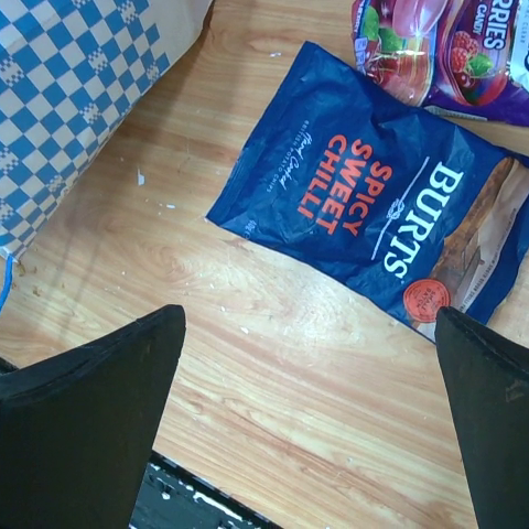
Question: With y measured upward from the image's bottom edge, which of the blue pack or the purple packet at [506, 56] comes first when sorting by y descending?
Answer: The purple packet.

Question: If the image were flipped left-to-right, on which side of the blue pack would the purple packet at [506, 56] be, left or right?
Answer: Left.

Question: A curtain drawn sideways across the camera's view hides the purple packet at [506, 56] sooner than the blue pack. Was it drawn from the right or left?
Answer: Right.

